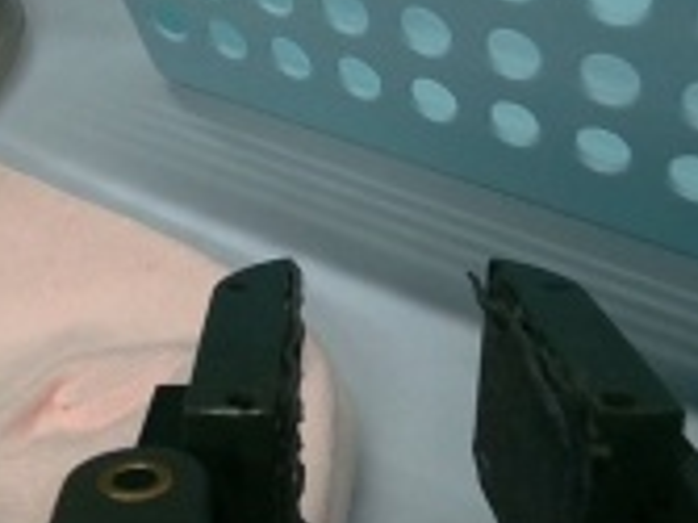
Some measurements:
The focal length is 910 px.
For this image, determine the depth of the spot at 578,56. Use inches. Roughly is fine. roughly 5 in
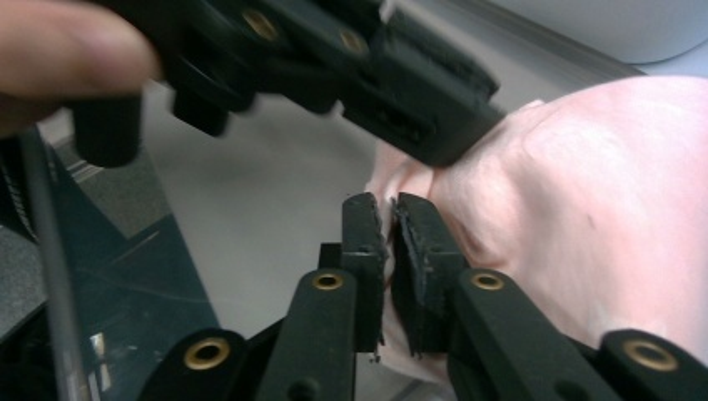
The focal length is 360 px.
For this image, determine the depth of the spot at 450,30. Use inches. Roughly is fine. roughly 7 in
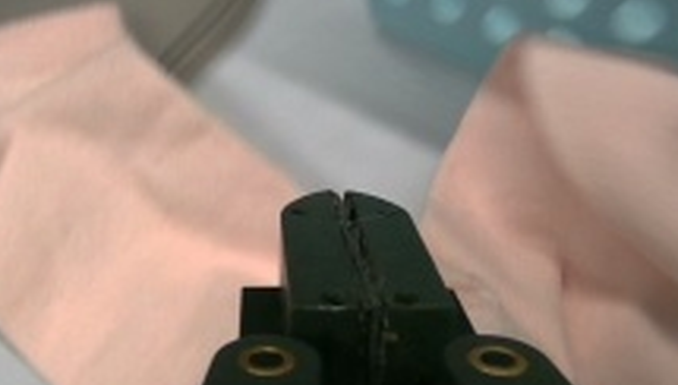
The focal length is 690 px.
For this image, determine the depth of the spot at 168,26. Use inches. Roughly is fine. roughly 8 in
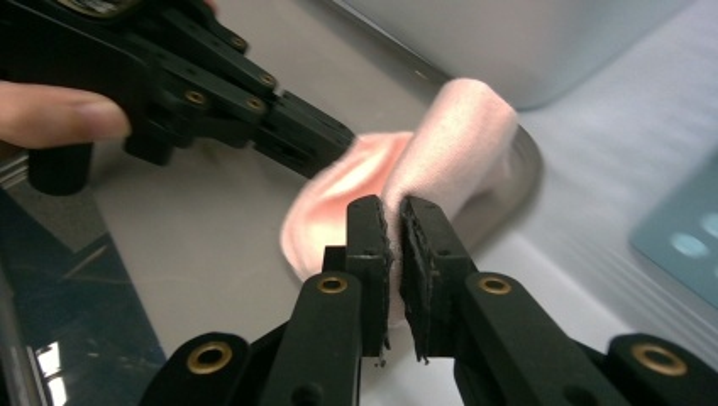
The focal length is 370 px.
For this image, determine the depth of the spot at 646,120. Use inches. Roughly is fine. roughly 7 in
